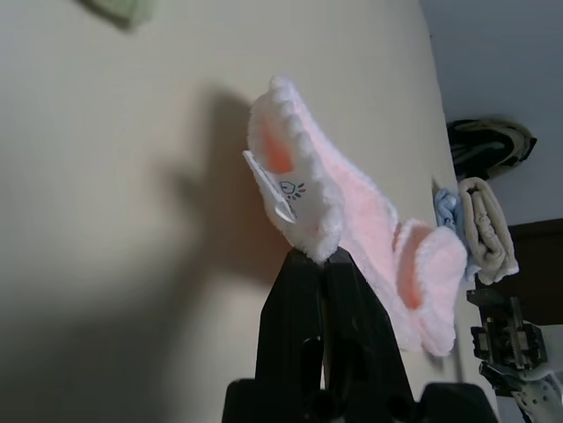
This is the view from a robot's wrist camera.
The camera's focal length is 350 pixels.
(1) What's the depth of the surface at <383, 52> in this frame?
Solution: 49.8 cm.
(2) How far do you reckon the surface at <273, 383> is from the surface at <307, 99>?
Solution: 22.7 cm.
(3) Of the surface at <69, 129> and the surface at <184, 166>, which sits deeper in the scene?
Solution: The surface at <184, 166>.
